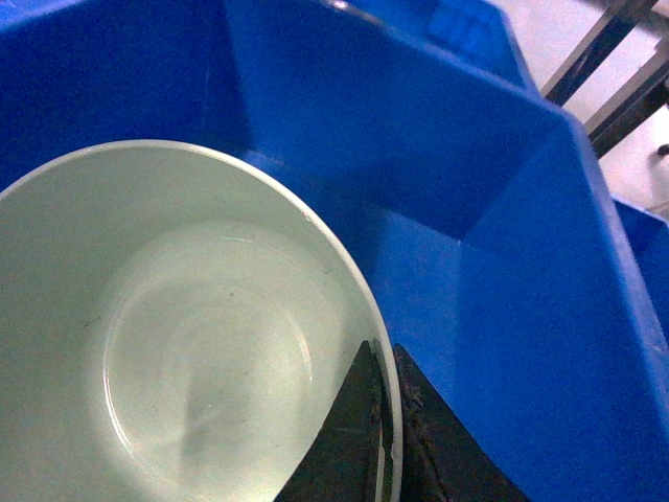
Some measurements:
The spot at pixel (228,309) lies at roughly 12.8 cm from the camera.
As far as I can tell, the spot at pixel (139,163) is 9.5 cm from the camera.
Checking the spot at pixel (298,270) against the spot at pixel (475,446), the farther from the camera turns out to be the spot at pixel (298,270).
The spot at pixel (132,181) lies at roughly 10.2 cm from the camera.
From where the picture was taken, the spot at pixel (86,478) is about 12.1 cm away.
The range from the camera to the spot at pixel (164,279) is 12.9 cm.
The vector from the spot at pixel (139,163) to the spot at pixel (298,270) has a length of 4.7 cm.
As the crow flies, the spot at pixel (228,309) to the spot at pixel (86,478) is 6.2 cm.
